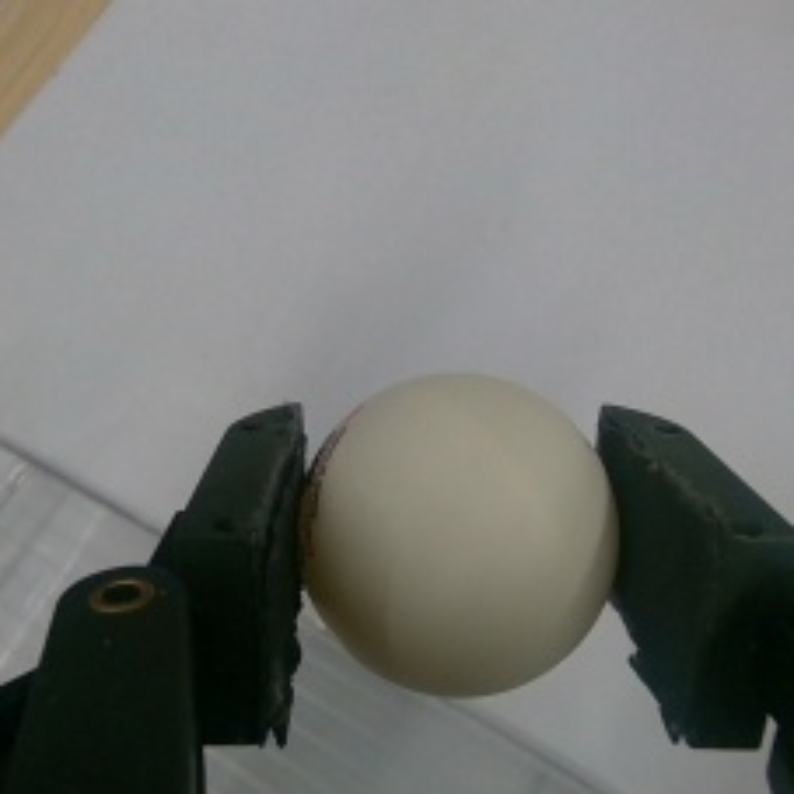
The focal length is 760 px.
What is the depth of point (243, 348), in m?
0.30
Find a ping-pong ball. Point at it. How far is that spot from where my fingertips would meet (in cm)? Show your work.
Where the fingertips would meet: pixel (449, 470), depth: about 11.4 cm
Ping-pong ball: pixel (459, 508), depth: about 8.3 cm
Ahead = object depth - fingertip depth = 8.3 - 11.4 = -3.1 cm
Right of the fingertips: about -0.1 cm
Down from the fingertips: about 0.2 cm
Straight-line distance = sqrt(ahead^2 + right^2 + down^2) = sqrt((-3.1)^2 + (-0.1)^2 + 0.2^2) = 3.1 cm
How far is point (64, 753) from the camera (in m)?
0.05
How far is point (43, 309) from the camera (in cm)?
32.8
